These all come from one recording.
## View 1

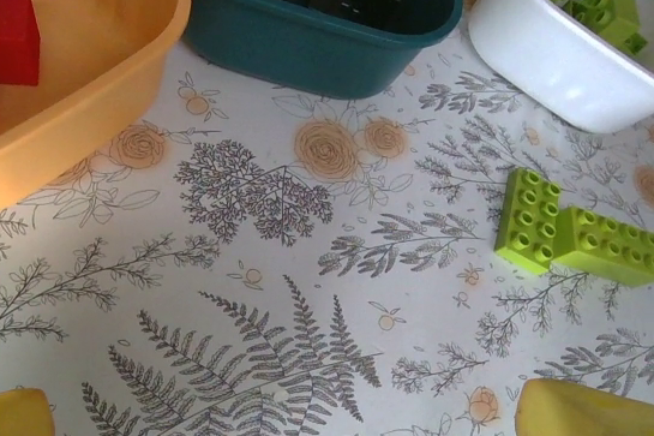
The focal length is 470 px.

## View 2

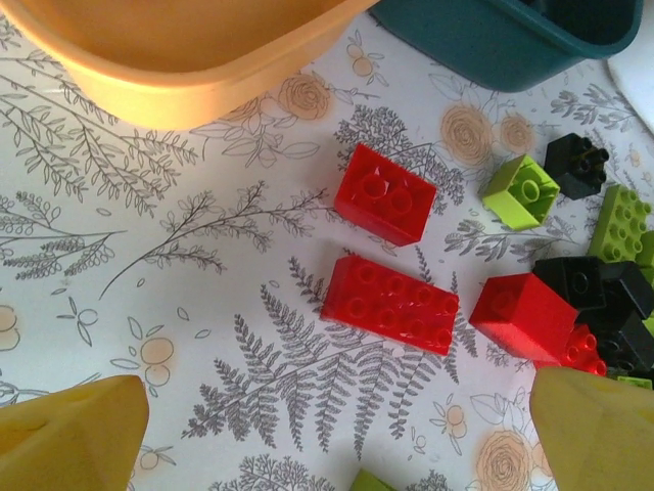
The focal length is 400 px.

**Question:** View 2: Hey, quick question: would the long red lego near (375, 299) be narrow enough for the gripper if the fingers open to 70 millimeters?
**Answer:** yes

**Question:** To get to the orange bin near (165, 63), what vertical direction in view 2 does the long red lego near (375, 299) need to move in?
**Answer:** up

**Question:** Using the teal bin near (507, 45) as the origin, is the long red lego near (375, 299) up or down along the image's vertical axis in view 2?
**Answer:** down

